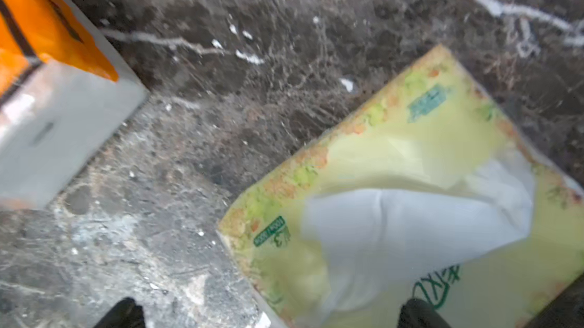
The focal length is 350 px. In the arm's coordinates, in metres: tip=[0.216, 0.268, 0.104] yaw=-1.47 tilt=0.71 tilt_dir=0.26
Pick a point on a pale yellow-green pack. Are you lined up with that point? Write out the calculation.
Pale yellow-green pack: pixel (420, 213)
Going straight down, the gripper lands at: (282, 280)
Offset right in the image ~ 0.050 m
Offset up in the image ~ 0.024 m
Image right, in the arm's axes = (cos(yaw), sin(yaw)) = (cos(-1.47), sin(-1.47)) = (0.101, -0.995)
Image up, in the arm's axes = (-sin(yaw), cos(yaw)) = (0.995, 0.101)
Move = offset right * image right + offset up * image up = 0.050 * (0.101, -0.995) + 0.024 * (0.995, 0.101) = (0.029, -0.047) m
Target = tip + move = (0.216, 0.268) + (0.029, -0.047) = (0.245, 0.221) m
Distance to move = sqrt(0.029**2 + (-0.047)**2) = 0.055 m
Lined up (within 0.02 m)? 0.055 >= 0.02, so no
